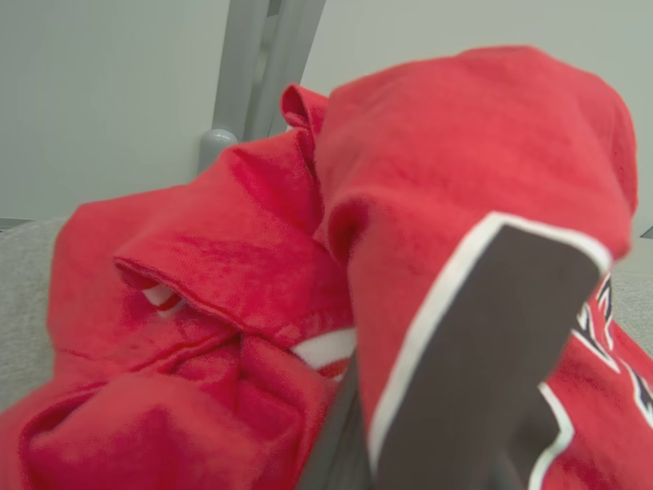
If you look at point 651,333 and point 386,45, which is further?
point 386,45

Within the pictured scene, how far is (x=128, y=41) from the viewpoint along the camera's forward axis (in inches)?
14.81

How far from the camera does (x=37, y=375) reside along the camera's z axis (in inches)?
5.53

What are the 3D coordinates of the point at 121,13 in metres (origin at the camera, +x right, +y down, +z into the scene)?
(-0.171, -0.195, 0.360)

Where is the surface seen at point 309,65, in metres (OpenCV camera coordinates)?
(-0.016, -0.186, 0.420)

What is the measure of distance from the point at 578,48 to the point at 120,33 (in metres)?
0.499

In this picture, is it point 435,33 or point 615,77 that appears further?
point 615,77

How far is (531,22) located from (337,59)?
0.748 ft

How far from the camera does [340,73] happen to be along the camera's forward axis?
0.431 meters

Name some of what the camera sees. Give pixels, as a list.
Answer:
- clothing [201,292]

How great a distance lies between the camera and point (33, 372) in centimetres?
14.1

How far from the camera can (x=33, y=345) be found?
149 millimetres

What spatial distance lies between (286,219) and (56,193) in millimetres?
455

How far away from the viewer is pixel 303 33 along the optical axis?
397 mm

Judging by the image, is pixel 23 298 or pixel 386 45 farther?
pixel 386 45

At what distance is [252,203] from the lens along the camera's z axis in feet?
0.390

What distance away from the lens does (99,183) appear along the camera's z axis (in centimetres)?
47.6

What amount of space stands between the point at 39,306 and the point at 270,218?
0.347 ft
